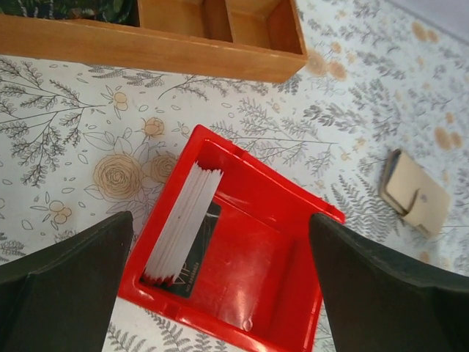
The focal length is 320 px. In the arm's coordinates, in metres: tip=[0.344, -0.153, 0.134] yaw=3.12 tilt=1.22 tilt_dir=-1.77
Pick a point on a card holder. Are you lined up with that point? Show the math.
Card holder: pixel (410, 192)
Where the gripper would land if it went straight down: (174, 236)
Error right in the image ≈ 0.317 m
Error up in the image ≈ 0.079 m
Image right, in the arm's axes = (cos(yaw), sin(yaw)) = (cos(3.12), sin(3.12)) = (-1.000, 0.022)
Image up, in the arm's axes = (-sin(yaw), cos(yaw)) = (-0.022, -1.000)
Move = error right × image right + error up × image up = 0.317 × (-1.000, 0.022) + 0.079 × (-0.022, -1.000) = (-0.319, -0.072) m
Target = tip + move = (0.344, -0.153) + (-0.319, -0.072) = (0.025, -0.225) m
Length of the move = √((-0.319)² + (-0.072)²) = 0.327 m
Lined up (within 0.02 m)? 0.327 ≥ 0.02, so no
